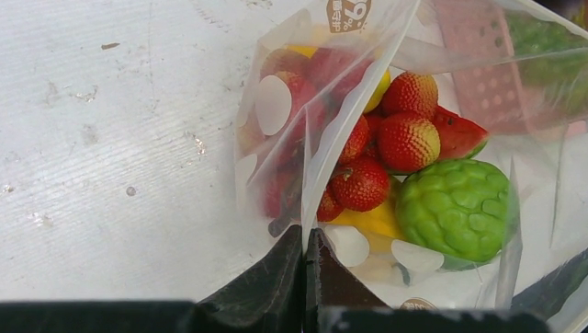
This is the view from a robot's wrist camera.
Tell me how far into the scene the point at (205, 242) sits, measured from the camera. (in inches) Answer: The depth is 12.4 inches.
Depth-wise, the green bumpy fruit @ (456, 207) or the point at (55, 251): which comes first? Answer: It looks like the green bumpy fruit @ (456, 207) is nearer.
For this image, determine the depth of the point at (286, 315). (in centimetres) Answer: It's 8.2 centimetres away.
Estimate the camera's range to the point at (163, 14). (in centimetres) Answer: The depth is 32.4 centimetres.
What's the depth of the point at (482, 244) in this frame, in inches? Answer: The camera is 9.1 inches from the point at (482, 244).
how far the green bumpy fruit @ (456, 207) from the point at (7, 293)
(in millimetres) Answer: Looks like 306 millimetres.
